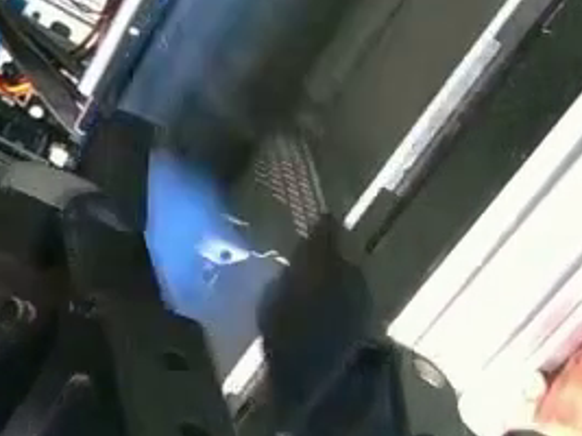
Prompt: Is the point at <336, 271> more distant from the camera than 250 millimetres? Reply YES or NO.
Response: NO

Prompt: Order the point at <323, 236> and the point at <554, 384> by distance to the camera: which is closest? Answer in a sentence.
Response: When the point at <323, 236> and the point at <554, 384> are compared by distance to the camera, the closer is the point at <323, 236>.

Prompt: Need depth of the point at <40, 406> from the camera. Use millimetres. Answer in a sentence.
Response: Looking through the camera, the point at <40, 406> is about 92 millimetres away.

